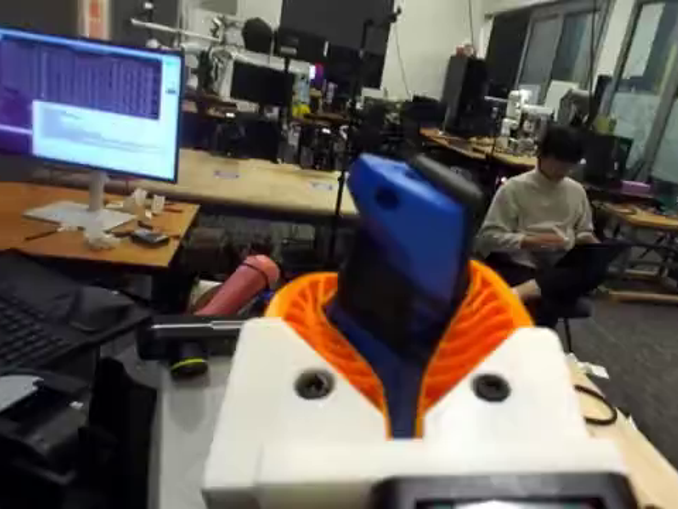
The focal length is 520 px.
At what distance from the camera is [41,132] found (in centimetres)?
158.1

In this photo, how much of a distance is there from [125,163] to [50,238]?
0.286 meters

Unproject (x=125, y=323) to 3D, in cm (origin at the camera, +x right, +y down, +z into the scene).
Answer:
(-35.1, 11.3, 89.4)

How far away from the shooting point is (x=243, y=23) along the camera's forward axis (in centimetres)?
482.9

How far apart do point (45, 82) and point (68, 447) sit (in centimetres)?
147.6

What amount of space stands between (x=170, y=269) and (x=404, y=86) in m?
4.940

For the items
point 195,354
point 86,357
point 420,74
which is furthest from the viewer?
point 420,74

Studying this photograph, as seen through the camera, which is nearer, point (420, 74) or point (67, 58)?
point (67, 58)

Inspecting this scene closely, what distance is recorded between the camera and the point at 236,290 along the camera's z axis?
3.596 ft

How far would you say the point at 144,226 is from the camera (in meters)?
1.686

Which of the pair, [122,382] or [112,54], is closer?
[122,382]

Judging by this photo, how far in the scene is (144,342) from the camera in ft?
0.977

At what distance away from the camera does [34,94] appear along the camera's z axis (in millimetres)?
1548

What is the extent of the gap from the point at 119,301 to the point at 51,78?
936 millimetres

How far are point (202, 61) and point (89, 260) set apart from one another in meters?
3.699

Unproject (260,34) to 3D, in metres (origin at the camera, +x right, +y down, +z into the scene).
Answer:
(-0.713, -2.029, 4.826)

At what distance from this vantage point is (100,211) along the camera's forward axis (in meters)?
1.723

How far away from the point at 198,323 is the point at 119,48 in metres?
1.404

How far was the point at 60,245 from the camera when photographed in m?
1.452

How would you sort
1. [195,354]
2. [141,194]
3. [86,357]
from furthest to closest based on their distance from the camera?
[141,194] > [86,357] > [195,354]

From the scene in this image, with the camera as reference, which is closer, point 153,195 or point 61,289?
point 61,289

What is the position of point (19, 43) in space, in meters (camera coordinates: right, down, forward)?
(-0.877, -0.584, 1.508)

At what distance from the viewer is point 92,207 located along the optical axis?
1.712 metres
